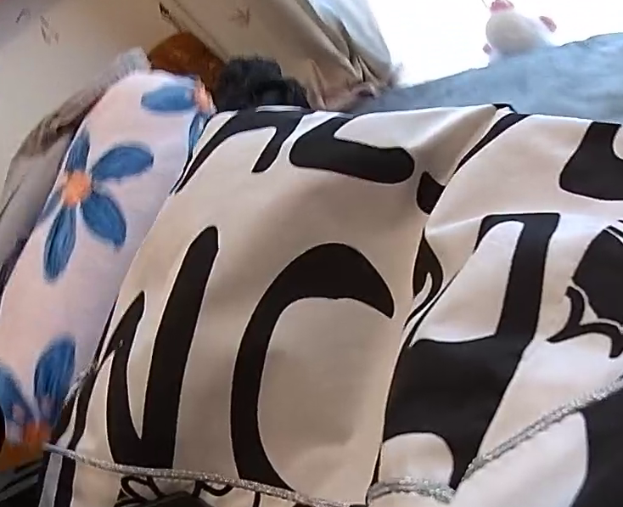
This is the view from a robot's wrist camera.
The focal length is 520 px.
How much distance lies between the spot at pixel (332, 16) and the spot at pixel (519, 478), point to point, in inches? About 49.6 in apart.
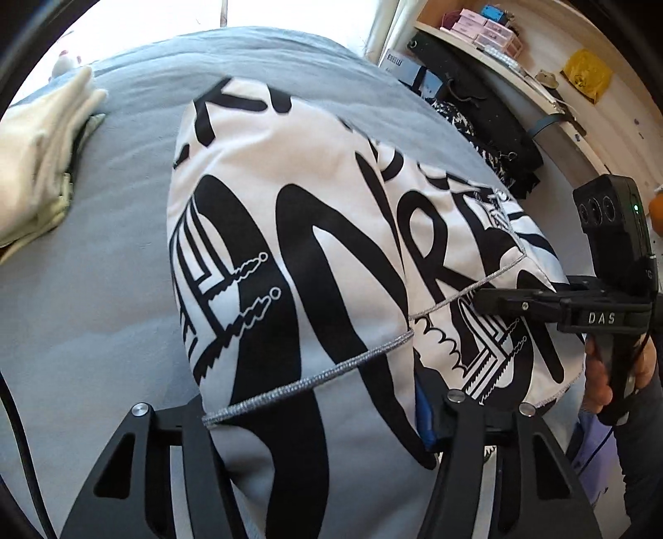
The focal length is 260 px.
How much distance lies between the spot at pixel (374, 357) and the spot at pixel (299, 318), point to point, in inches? About 1.0 in apart.
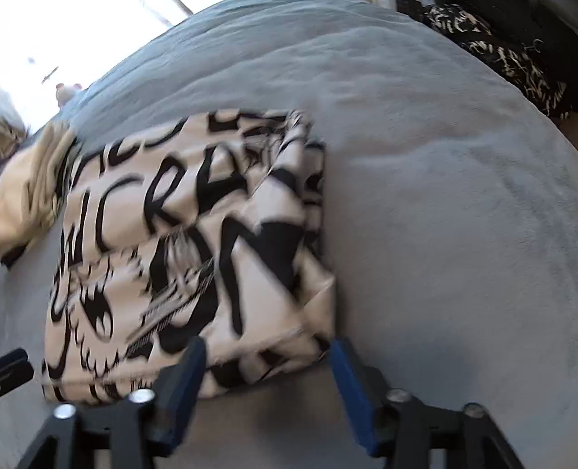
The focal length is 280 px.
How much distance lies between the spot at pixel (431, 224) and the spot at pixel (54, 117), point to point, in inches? About 57.9 in apart.
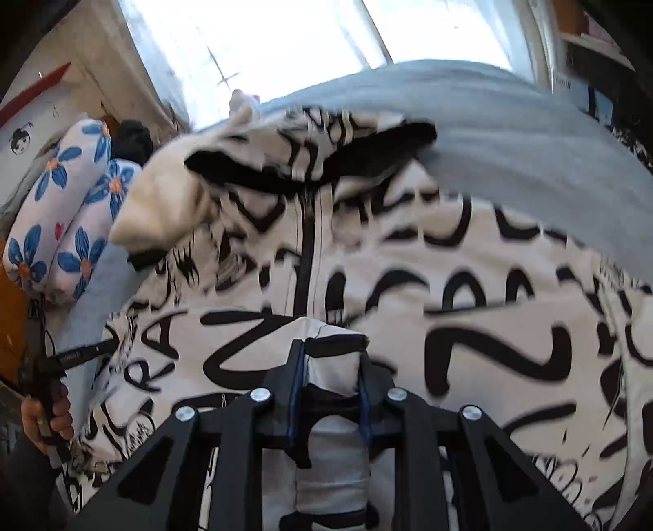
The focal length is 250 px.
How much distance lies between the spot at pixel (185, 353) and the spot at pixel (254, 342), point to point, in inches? About 3.4 in apart.
